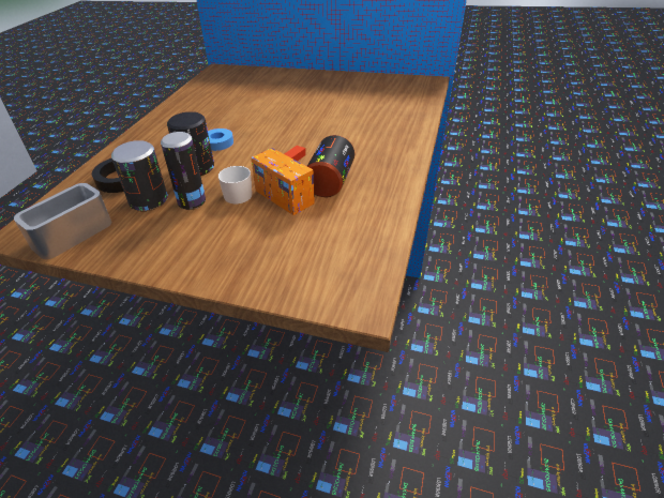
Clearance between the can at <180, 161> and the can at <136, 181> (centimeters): 2.4
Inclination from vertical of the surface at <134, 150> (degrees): 90
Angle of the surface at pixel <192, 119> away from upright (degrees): 88
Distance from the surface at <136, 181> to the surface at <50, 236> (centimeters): 16.6
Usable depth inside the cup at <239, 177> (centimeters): 4.3
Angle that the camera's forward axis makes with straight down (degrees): 49
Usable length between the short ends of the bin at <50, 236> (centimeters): 11.7
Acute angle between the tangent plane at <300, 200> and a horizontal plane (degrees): 90
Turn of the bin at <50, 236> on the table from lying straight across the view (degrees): 52
